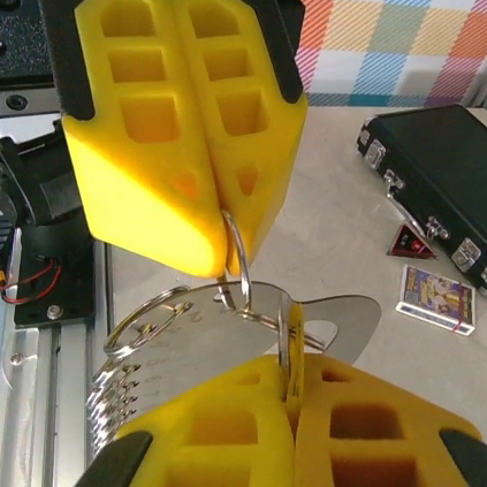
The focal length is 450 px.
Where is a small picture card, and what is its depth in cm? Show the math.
Location: (438, 297)
Opposite edges: (401, 287), (475, 314)
Apparent size = √((475 − 401)² + (314 − 287)²) = 79 px
Physical size ≈ 8.9 cm
Distance = focal length × physical size ÷ apparent size = 450 × 8.9 ÷ 79 = 50.7 cm
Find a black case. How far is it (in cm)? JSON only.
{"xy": [481, 193], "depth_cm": 59.1}
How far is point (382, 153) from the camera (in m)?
0.646
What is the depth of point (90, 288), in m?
0.452
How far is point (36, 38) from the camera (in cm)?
11.9
